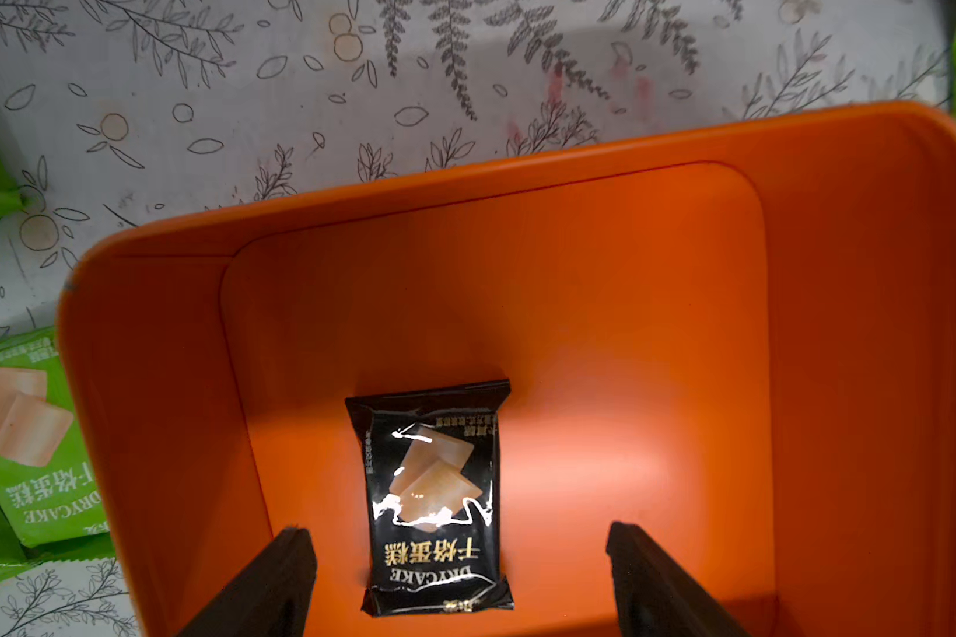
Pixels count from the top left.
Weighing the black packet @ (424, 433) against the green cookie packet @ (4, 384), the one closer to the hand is the black packet.
